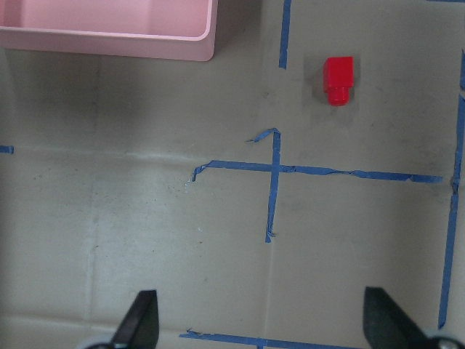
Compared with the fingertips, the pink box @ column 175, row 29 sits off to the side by 93mm to the left.
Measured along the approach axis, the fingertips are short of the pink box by 326mm.
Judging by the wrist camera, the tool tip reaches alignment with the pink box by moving up.
